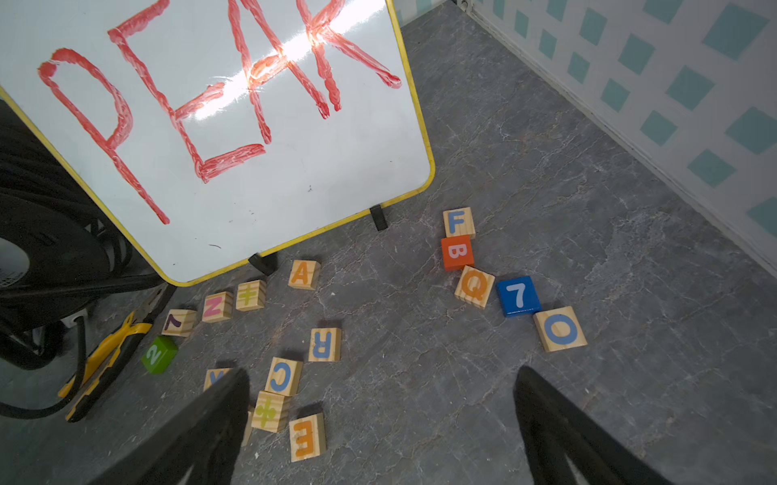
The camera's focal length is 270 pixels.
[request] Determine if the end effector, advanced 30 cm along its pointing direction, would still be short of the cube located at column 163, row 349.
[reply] No
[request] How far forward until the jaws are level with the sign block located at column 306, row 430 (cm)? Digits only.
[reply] 8.8
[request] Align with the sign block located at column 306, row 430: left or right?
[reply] left
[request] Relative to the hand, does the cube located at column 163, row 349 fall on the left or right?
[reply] left
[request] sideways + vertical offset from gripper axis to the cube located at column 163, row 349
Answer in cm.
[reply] left 26.8 and down 17.6
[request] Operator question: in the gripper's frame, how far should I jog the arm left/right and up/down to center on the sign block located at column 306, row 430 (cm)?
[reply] left 7.2 and down 17.8
